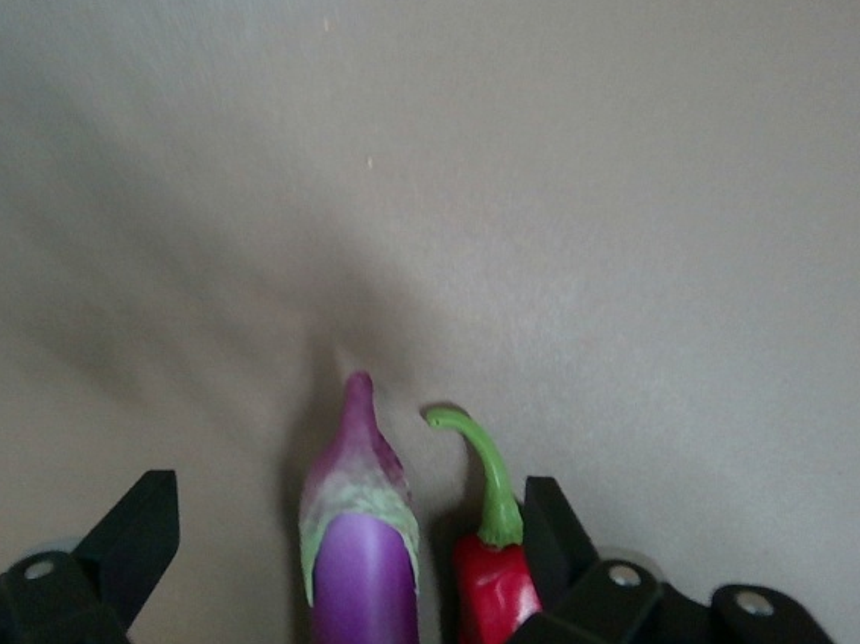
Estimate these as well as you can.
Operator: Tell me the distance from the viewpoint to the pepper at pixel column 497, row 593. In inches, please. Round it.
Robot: 7 inches
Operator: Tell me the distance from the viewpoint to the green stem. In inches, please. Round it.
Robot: 7 inches
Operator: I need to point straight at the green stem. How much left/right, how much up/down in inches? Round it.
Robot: 2 inches to the right; 1 inch down
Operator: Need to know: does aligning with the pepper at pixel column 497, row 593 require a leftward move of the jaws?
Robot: no
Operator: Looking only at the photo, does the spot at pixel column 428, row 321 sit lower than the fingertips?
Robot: no
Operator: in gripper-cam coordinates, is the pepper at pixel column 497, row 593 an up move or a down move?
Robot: down
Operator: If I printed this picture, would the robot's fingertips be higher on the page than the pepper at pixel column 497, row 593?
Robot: yes
